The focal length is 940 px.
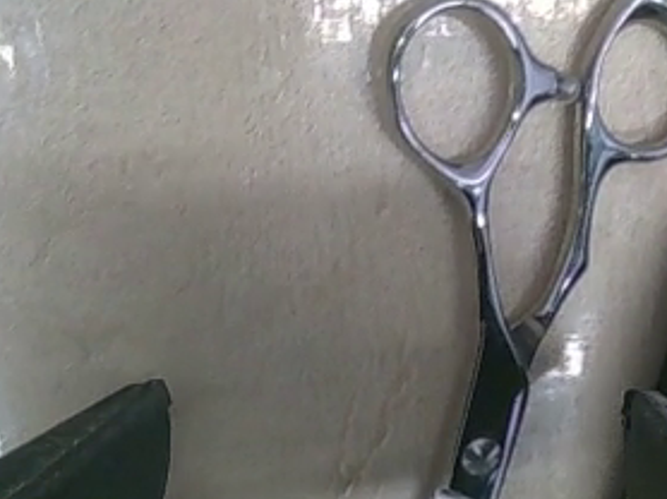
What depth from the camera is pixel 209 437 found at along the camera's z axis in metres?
0.157

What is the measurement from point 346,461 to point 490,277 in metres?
0.041

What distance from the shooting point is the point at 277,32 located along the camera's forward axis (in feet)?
0.472

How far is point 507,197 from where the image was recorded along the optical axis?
154 millimetres

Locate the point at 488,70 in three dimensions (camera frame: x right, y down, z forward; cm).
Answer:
(2.5, -2.9, 14.9)

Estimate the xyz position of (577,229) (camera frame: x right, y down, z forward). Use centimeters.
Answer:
(4.1, -0.3, 15.4)

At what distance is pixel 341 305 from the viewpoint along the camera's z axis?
155mm

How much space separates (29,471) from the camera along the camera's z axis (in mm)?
109

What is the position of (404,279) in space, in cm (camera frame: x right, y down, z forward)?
(1.2, 0.5, 15.5)

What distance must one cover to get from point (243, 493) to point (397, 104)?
0.229 ft

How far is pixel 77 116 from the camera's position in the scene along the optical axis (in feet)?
0.471

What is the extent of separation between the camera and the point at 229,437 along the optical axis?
0.157 m

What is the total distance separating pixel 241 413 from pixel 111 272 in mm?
31

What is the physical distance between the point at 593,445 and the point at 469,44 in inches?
2.97

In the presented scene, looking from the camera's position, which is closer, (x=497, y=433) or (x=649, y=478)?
(x=649, y=478)

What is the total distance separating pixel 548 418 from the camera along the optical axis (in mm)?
164

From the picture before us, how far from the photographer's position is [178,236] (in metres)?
0.149

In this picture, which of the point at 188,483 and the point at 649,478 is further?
the point at 188,483

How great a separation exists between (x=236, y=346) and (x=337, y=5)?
0.056 m

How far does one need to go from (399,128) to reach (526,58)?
0.076ft

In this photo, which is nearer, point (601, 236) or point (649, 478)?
point (649, 478)
